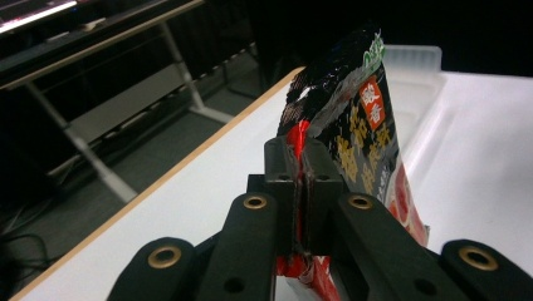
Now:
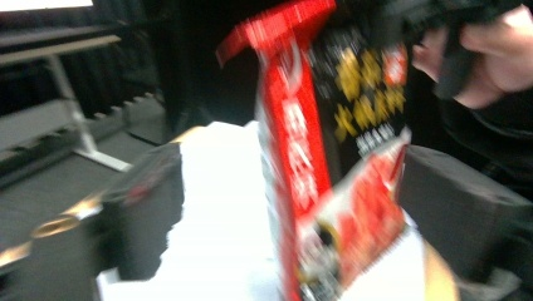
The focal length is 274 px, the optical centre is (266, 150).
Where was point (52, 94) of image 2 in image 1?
[167, 59]
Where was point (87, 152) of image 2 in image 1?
[198, 109]
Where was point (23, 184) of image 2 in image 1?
[156, 138]
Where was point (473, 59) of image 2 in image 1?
out of view
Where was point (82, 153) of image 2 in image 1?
[194, 110]
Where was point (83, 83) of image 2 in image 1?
[187, 47]
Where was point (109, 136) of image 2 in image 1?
[213, 93]
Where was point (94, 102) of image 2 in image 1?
[197, 63]
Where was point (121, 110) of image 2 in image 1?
[220, 69]
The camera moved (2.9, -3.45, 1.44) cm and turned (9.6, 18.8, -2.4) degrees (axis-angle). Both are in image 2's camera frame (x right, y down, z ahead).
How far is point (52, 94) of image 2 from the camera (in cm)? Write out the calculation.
Same point in image 1: (167, 59)
Lens distortion: small
Corrected for the turn = (167, 59) rotated by (-9.6, -18.8, 2.4) degrees = (59, 89)
Parallax in x = 59 − 52 = 7 px, too small to triangulate
Depth by eye ≈ 169.8 cm
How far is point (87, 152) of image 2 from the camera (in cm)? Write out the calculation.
Same point in image 1: (198, 109)
Lens distortion: small
Corrected for the turn = (198, 109) rotated by (-9.6, -18.8, 2.4) degrees = (93, 148)
Parallax in x = 93 − 87 = 6 px, too small to triangulate
Depth by eye ≈ 178.0 cm
